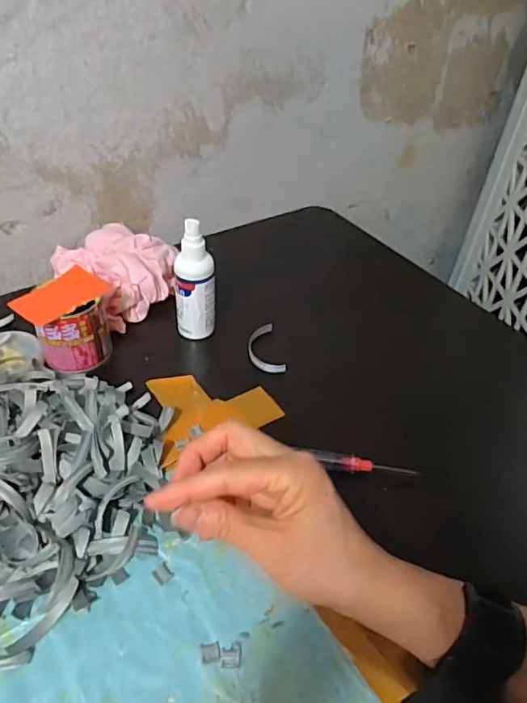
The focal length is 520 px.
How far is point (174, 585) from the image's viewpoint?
36.3 centimetres

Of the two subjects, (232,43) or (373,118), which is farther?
(373,118)

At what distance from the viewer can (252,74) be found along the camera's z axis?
2.021ft

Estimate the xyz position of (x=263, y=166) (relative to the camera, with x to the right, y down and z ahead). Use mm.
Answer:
(-1, -253, 707)

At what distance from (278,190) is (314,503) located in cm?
56.0

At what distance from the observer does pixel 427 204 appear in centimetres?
97.7

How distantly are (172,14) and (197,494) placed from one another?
0.488m

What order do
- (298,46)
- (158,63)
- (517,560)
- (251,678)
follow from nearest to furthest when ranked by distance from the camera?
(251,678), (517,560), (158,63), (298,46)

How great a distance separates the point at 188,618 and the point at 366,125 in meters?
0.704

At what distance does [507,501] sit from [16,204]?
1.891ft

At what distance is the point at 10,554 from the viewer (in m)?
0.361

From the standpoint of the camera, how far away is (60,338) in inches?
18.54

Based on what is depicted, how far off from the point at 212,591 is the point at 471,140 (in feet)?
2.981

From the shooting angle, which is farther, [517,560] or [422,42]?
[422,42]

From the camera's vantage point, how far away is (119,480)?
0.399m

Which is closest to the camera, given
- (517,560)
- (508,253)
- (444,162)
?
(517,560)

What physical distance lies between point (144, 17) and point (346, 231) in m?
0.365

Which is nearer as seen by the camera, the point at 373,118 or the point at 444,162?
the point at 373,118

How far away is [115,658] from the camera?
1.071ft

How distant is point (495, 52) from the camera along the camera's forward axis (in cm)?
85.5

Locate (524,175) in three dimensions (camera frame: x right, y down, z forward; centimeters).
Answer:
(40.2, -27.1, 79.8)

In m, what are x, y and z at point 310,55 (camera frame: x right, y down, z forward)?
(0.059, -0.373, 0.651)

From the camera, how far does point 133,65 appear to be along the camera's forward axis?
0.532 meters
